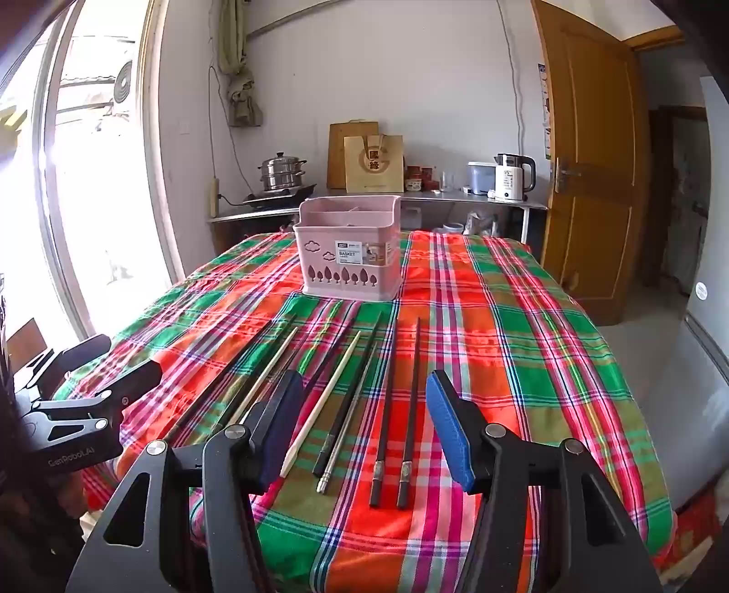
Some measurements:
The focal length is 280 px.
Is the counter at x=479, y=199 located more distant from the camera compared to the point at x=444, y=134? Return JSON.
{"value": false}
So how far away from us is the point at x=207, y=166 in this picture? I need it in meters. Return JSON.
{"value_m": 1.305}
Depth to the point at x=313, y=496, please. I need it in meters. Return JSON.
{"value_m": 0.162}
Is the point at x=580, y=383 or the point at x=245, y=229 the nearer one? Return JSON.
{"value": "point at x=580, y=383"}
Depth of the point at x=399, y=459 from the viewer? I need it in meters. Return JSON.
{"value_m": 0.187}
Tell me how far into the scene the point at x=583, y=428 sits, measured from the camera. I need it in meters. Return JSON.
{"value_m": 0.174}
